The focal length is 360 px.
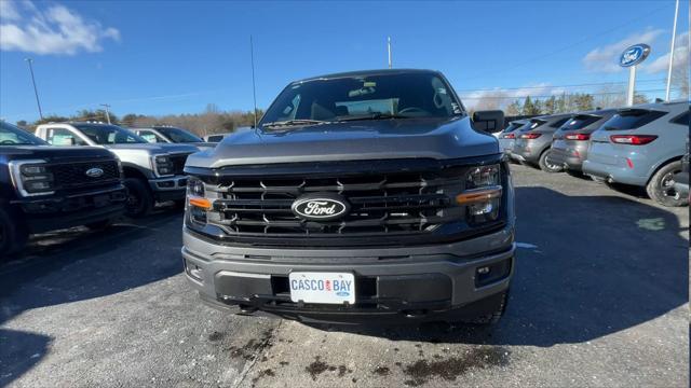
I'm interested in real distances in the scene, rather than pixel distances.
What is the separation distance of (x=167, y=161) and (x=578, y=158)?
8233 mm

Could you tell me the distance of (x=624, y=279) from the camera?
3.26 meters

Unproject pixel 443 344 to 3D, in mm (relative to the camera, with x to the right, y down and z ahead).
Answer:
(648, 999, 2400)

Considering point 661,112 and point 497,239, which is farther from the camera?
point 661,112

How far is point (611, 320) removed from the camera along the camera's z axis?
2605 millimetres

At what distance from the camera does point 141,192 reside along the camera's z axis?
21.2ft

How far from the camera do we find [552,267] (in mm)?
3561

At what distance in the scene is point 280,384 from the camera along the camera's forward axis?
211 centimetres

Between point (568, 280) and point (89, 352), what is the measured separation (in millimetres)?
3898

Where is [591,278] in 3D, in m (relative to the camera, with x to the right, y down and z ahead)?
(2.24, 0.77, 3.30)

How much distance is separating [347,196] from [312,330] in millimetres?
1279

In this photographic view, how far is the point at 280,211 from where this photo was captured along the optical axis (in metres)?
1.97

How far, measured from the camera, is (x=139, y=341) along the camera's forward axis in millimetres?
2660

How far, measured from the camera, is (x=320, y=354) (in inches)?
93.5

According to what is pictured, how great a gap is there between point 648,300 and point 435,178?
7.82 ft

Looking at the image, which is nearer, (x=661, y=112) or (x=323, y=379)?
(x=323, y=379)

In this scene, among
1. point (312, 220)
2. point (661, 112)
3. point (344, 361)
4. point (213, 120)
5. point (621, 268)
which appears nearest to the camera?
point (312, 220)

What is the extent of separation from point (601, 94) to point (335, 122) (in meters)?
64.7

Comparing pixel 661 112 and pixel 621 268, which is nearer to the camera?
pixel 621 268

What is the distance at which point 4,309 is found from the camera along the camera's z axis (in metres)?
3.26

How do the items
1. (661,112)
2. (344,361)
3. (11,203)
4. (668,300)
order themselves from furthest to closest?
(661,112) > (11,203) > (668,300) > (344,361)

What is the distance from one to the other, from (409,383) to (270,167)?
1.45 metres

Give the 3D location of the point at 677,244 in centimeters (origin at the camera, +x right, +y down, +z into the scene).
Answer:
(375, 57, 408)
